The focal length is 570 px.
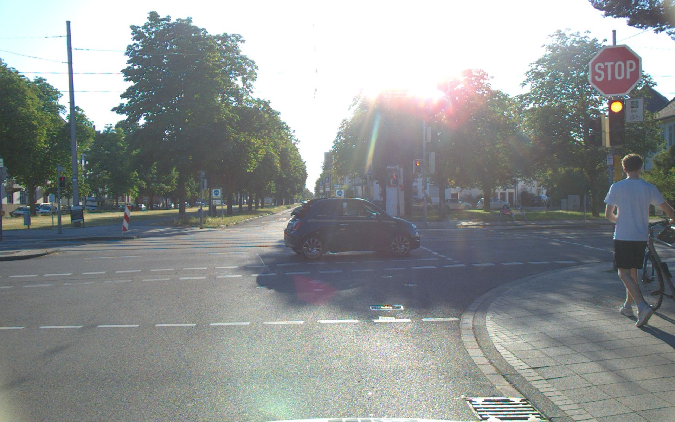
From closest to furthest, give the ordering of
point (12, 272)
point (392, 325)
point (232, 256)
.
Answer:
1. point (392, 325)
2. point (12, 272)
3. point (232, 256)

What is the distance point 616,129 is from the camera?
33.2 m

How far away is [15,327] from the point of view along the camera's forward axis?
7122mm

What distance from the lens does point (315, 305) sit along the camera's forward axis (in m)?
8.48

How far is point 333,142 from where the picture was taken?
5528cm

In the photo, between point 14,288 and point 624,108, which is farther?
point 624,108

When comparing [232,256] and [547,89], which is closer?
[232,256]

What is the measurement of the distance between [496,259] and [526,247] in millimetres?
3244

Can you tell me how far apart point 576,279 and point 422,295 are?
9.51ft

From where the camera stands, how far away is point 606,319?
6.79 metres

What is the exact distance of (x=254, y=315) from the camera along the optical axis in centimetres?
779

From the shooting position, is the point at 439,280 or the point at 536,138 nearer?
the point at 439,280

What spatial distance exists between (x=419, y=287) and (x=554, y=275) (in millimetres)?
2889

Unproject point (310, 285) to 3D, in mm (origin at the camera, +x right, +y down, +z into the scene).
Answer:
(-590, 1336, 10183)

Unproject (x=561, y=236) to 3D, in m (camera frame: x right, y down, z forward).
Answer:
(7.42, 0.93, 19.28)

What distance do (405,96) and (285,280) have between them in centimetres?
2547

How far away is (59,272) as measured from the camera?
12.7 m

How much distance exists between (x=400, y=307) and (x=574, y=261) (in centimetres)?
686

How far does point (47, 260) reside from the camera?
581 inches

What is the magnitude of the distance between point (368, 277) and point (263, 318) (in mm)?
4021

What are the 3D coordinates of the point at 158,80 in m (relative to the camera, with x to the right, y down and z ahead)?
(-11.64, -7.62, 35.67)

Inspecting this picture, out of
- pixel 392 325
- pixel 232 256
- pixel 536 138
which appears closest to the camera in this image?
pixel 392 325

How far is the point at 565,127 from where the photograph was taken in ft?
112
